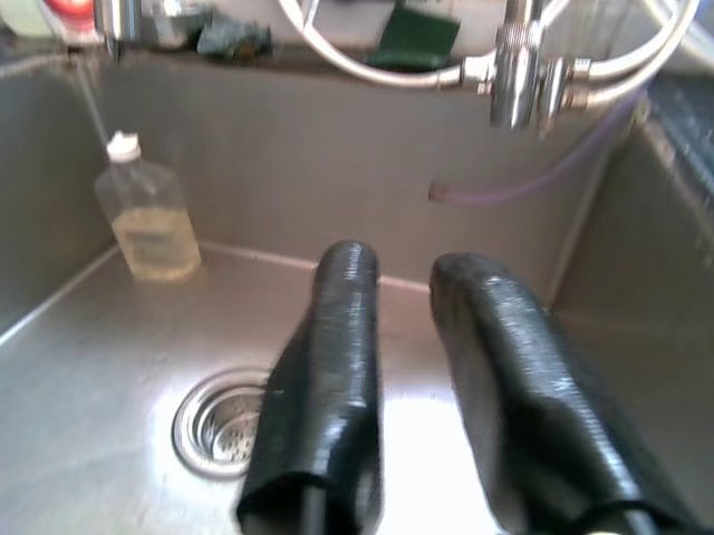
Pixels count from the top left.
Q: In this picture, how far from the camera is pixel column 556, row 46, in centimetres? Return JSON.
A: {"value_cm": 36.3}
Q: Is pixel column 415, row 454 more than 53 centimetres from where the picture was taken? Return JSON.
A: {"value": false}
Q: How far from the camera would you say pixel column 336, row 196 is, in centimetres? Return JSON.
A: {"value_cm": 47.5}
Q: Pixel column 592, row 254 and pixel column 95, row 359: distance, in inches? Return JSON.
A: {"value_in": 17.6}
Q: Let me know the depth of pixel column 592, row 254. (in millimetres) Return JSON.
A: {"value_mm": 367}
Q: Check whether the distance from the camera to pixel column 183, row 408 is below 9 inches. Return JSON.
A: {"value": false}
